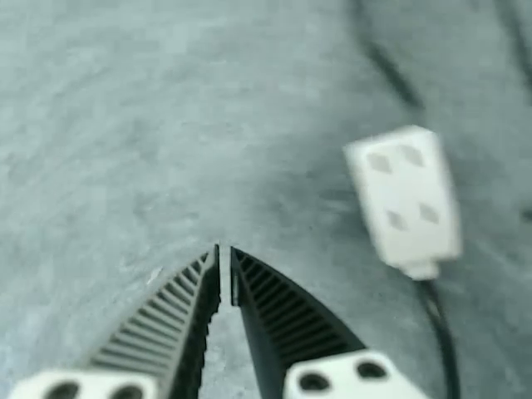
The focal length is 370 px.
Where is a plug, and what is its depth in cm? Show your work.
Position in the image: (400, 172)
Edge pixels: (387, 133), (432, 277)
Size in pixels = sqrt((432 - 387)**2 + (277 - 133)**2) = 151 px
True size ~ 6.2 cm
Distance from the camera = focal length * true size / size in pixels = 370 * 6.2 / 151 = 15.2 cm
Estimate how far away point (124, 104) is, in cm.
19.0
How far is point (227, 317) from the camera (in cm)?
17.3
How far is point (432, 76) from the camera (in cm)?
16.4
